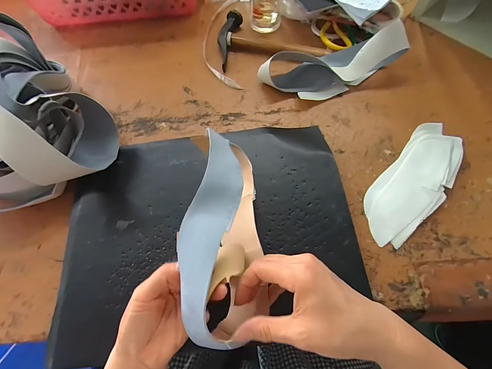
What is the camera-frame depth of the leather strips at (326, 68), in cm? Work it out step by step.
Opposite edges: (261, 82), (409, 42)
Physical span parallel to the image plane ≈ 28.7 cm
Span in the image = sqrt((409 - 261)^2 + (82 - 42)^2) = 153 px
Focal length ≈ 250 px
Depth = focal length * physical span / span in the image = 250 * 28.7 / 153 = 46.9 cm
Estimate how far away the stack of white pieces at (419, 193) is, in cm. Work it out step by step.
Opposite edges: (459, 137), (375, 242)
Physical span parallel to the image plane ≈ 21.5 cm
Span in the image = sqrt((459 - 375)^2 + (242 - 137)^2) = 134 px
Depth = focal length * physical span / span in the image = 250 * 21.5 / 134 = 40.1 cm
